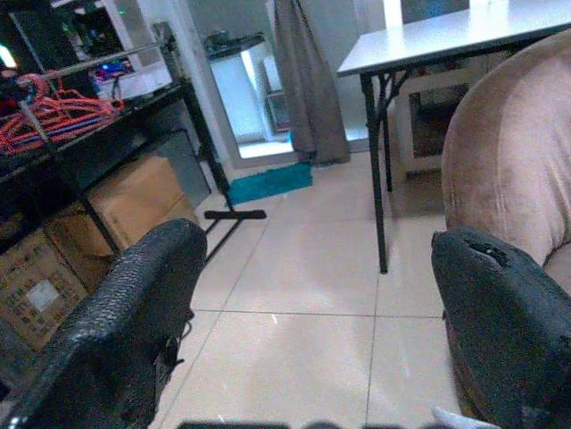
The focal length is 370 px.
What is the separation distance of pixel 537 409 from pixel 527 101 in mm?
713

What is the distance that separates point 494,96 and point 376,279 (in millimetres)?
738

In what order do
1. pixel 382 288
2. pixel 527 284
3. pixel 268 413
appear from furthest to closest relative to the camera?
pixel 382 288 > pixel 268 413 > pixel 527 284

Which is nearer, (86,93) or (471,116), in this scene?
(471,116)

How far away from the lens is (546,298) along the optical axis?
0.063 m

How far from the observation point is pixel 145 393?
0.069m

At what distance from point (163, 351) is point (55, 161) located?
121.2 cm

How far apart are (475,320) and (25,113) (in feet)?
4.049

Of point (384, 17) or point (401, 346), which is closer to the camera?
point (401, 346)

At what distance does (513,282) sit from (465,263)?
0.050 feet

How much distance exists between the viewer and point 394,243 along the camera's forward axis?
136.2 cm

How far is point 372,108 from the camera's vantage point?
3.196 ft

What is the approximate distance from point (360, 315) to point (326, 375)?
8.89 inches

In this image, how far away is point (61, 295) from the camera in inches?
56.30

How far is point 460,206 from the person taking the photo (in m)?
0.586

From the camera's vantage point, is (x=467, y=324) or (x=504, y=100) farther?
(x=504, y=100)

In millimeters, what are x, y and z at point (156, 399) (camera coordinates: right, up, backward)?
(-28, -38, -75)

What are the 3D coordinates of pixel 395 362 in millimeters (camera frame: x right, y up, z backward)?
(282, -395, -974)

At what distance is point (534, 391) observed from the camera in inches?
2.41

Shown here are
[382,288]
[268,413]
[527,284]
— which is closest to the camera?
[527,284]

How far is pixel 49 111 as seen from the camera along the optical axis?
103.7 centimetres

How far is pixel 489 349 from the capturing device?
0.073 meters

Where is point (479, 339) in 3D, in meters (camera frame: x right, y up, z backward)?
(0.040, -0.026, -0.077)
